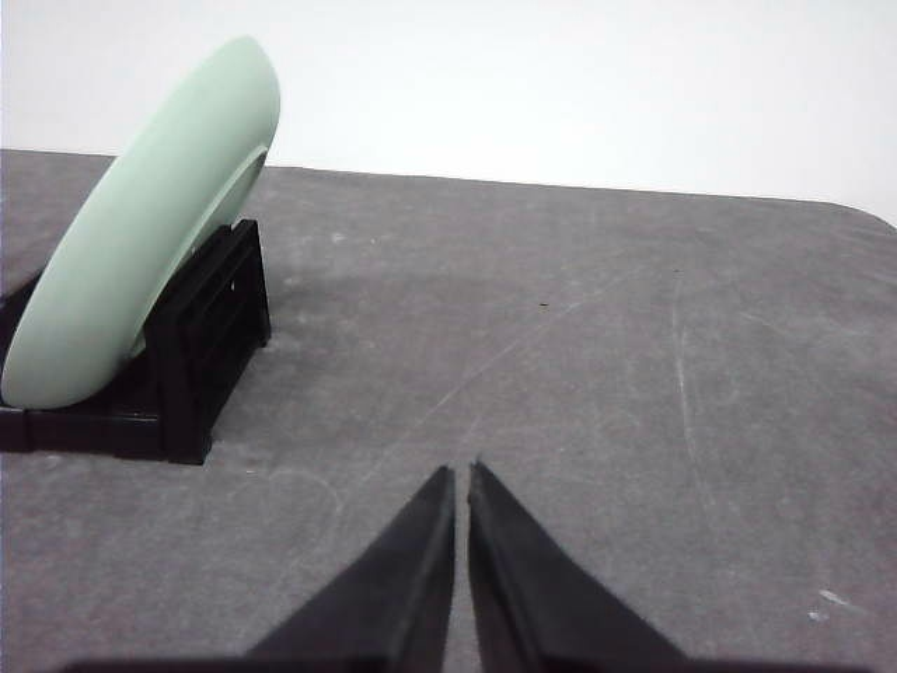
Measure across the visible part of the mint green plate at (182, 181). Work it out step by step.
True size ≈ 17.9 cm
Edge pixels: (17, 405), (268, 61)
Apparent size = √((268 - 17)² + (405 - 61)²) = 426 px
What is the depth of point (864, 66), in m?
0.65
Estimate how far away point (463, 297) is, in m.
0.47
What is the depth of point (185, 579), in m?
0.25
